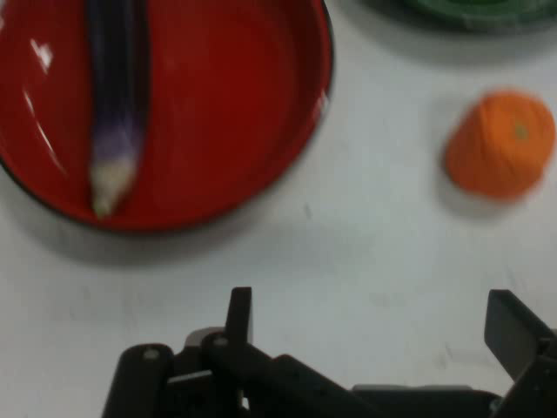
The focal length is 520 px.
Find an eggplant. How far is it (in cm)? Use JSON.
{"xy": [117, 22], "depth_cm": 36.7}
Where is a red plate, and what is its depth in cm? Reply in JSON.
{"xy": [242, 69], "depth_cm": 38.6}
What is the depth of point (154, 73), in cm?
38.7
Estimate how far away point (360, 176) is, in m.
0.362
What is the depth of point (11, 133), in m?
0.350
